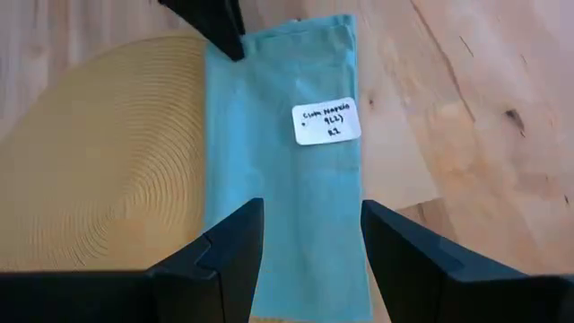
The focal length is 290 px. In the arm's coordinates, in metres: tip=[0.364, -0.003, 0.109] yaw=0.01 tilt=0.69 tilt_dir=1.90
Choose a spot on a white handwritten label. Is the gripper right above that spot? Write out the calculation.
White handwritten label: pixel (326, 122)
Where the gripper would land: (341, 231)
Gap right in the image ≈ -0.007 m
Gap up in the image ≈ 0.086 m
Image right, in the arm's axes = (cos(yaw), sin(yaw)) = (cos(0.01), sin(0.01)) = (1.000, 0.010)
Image up, in the arm's axes = (-sin(yaw), cos(yaw)) = (-0.010, 1.000)
Move = gap right × image right + gap up × image up = -0.007 × (1.000, 0.010) + 0.086 × (-0.010, 1.000) = (-0.008, 0.086) m
Goal = tip + move = (0.364, -0.003) + (-0.008, 0.086) = (0.356, 0.083) m
Distance to move = √((-0.008)² + 0.086²) = 0.086 m
Lined up (within 0.02 m)? 0.086 ≥ 0.02, so no
